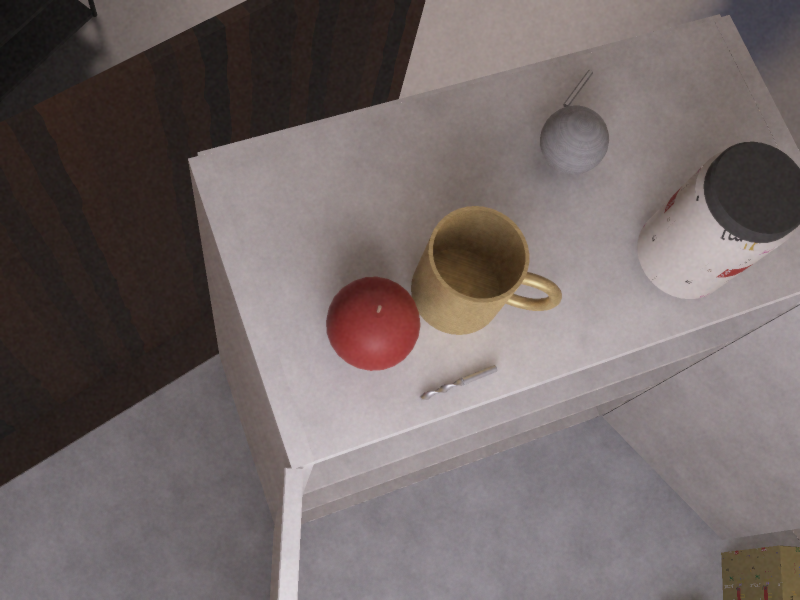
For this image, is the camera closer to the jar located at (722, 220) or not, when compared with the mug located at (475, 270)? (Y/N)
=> Y
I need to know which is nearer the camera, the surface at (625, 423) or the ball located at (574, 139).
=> the ball located at (574, 139)
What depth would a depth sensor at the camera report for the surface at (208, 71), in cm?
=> 132.2 cm
